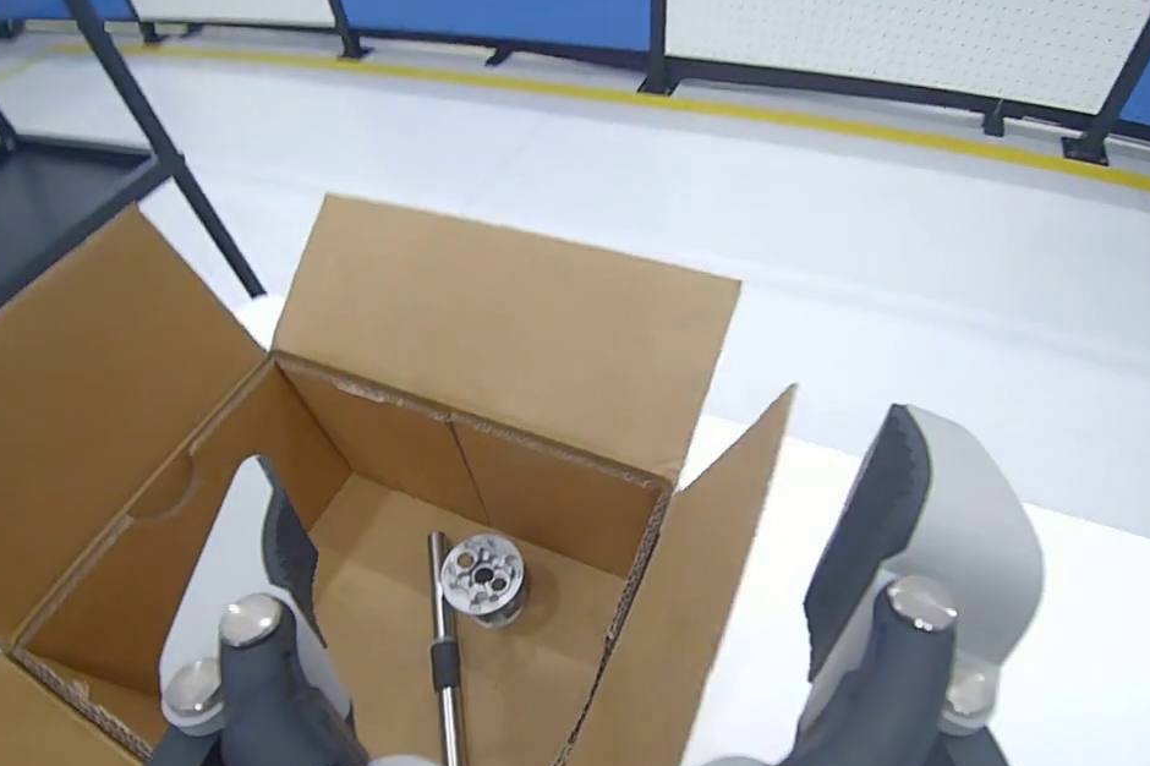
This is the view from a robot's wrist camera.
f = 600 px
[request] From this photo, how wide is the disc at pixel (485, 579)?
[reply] 6.4 cm
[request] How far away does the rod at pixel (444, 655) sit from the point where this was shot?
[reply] 41.6 cm
